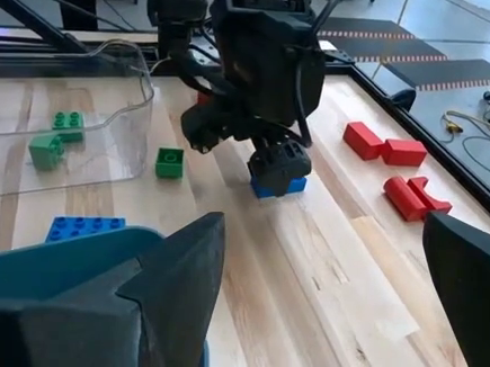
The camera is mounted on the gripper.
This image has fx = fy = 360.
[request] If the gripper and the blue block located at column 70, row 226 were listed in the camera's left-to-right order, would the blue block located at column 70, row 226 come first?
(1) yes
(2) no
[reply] 1
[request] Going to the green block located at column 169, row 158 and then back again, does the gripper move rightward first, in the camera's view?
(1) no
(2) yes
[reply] 1
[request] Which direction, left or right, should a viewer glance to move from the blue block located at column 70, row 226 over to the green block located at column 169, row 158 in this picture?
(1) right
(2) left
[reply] 1
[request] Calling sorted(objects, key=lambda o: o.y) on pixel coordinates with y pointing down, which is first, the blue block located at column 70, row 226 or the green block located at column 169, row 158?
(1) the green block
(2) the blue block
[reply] 1
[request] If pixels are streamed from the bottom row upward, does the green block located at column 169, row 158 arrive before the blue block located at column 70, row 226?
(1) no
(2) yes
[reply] 1
